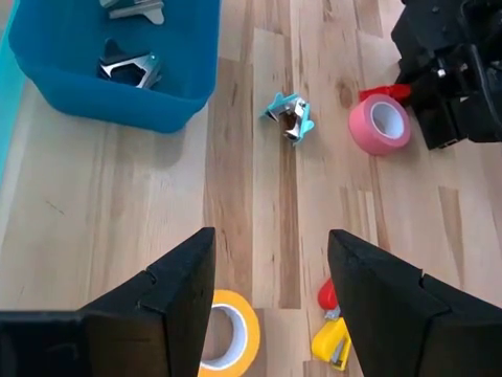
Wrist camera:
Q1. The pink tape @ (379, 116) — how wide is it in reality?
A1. Maybe 6.3 centimetres.

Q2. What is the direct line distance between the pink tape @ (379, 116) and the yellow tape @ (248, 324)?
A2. approx 25.3 centimetres

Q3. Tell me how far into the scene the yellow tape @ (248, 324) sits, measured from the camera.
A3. Somewhere near 24.0 centimetres.

